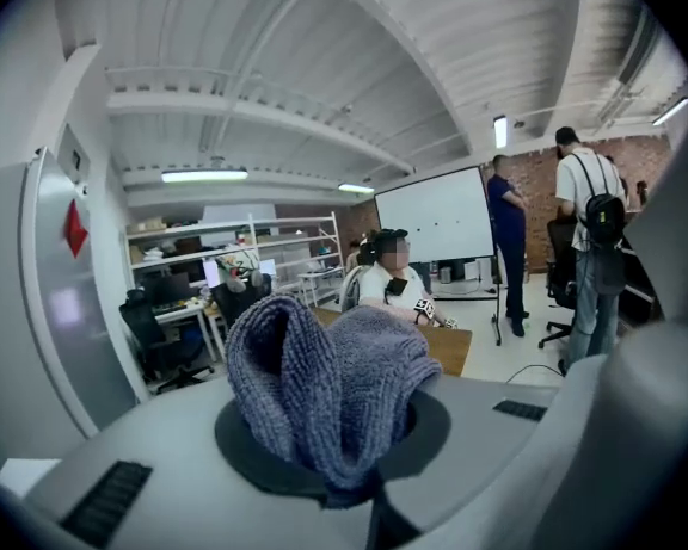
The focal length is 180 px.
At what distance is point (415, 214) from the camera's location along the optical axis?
1905 mm

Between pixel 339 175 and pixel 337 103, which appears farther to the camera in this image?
pixel 339 175

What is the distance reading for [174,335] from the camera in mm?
1759

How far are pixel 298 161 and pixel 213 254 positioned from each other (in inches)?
92.78

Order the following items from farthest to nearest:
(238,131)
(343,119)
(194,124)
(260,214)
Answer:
(260,214)
(343,119)
(238,131)
(194,124)

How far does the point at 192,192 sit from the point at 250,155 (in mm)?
1248

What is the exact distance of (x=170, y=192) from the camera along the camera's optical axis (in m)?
2.111

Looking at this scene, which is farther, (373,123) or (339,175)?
(339,175)

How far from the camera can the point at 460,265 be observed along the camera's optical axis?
3.845 m

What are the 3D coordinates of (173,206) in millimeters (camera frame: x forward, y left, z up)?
(2322, 3060, 1209)

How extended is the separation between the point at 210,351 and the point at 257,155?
314.6 cm

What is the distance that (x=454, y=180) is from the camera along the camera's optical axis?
1595mm

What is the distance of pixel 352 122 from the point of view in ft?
7.123

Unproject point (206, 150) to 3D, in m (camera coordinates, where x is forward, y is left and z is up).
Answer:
(1.856, 1.995, 1.815)

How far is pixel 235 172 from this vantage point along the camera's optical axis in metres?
2.044

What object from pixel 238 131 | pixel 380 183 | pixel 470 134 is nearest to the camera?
pixel 238 131

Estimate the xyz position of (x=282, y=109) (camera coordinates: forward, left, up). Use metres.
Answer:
(1.614, 0.716, 2.024)

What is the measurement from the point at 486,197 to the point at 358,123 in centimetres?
208.0

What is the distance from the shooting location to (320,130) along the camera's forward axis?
2.062 metres

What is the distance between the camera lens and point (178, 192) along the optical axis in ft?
7.260

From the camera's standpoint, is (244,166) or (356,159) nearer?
(244,166)

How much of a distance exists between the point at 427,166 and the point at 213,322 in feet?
18.956

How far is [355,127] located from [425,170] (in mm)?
3126
